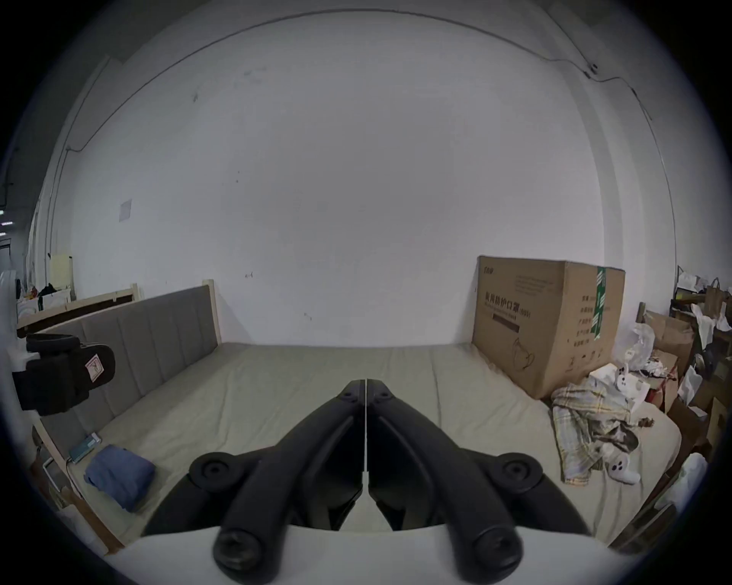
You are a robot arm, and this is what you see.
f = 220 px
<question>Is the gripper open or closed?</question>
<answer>The gripper is closed.</answer>
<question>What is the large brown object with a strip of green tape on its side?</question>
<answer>It is a cardboard box.</answer>
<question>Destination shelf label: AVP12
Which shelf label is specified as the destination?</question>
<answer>The specified destination shelf label is AVP12.</answer>
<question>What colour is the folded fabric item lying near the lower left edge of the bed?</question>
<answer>Dark blue</answer>
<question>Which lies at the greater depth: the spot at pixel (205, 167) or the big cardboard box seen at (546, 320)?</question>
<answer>I think the spot at pixel (205, 167).</answer>
